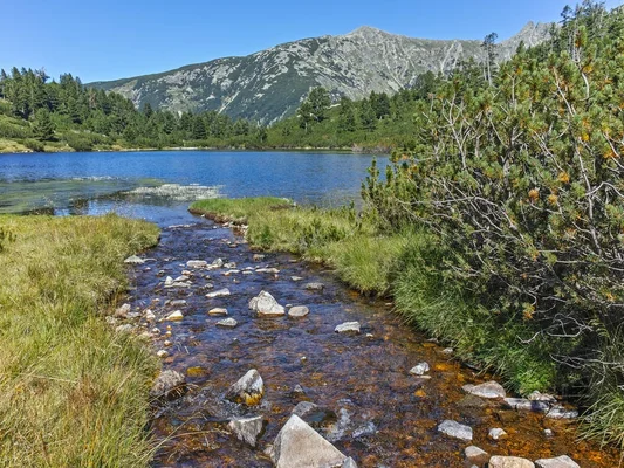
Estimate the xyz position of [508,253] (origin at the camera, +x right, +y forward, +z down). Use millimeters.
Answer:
(3623, 7858, 357)

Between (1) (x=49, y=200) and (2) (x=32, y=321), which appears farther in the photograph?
(1) (x=49, y=200)

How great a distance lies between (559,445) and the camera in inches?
238

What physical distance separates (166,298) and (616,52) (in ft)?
39.3

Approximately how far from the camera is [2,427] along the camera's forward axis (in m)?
4.36

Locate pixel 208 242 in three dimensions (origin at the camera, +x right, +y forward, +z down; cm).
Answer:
(-545, 2200, 47)

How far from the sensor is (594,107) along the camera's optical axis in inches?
190

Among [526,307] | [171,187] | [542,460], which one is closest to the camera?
[542,460]

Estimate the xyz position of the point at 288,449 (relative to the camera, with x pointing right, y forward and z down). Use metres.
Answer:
(-0.32, 5.66, 2.92)

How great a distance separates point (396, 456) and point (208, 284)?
31.9 feet

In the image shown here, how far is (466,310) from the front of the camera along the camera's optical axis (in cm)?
943

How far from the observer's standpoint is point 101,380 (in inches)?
235

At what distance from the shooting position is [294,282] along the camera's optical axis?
1471 centimetres

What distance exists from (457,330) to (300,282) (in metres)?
6.46

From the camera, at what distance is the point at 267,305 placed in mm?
11710

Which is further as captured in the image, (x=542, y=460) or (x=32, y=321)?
(x=32, y=321)

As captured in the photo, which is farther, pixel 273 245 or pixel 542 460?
pixel 273 245

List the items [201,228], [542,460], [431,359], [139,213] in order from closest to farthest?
[542,460], [431,359], [201,228], [139,213]

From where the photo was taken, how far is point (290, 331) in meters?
10.4

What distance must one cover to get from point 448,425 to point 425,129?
7071 millimetres

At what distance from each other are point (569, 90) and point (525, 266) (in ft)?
9.20

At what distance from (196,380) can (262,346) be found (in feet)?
6.34

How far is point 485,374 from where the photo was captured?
821cm
